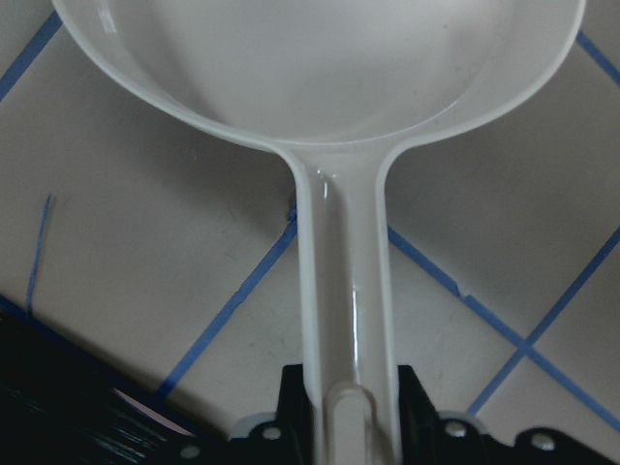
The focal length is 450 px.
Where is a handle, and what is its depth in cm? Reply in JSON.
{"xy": [350, 365], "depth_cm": 14.6}
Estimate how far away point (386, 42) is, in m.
0.228
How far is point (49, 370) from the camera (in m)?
0.353
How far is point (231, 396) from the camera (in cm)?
38.4
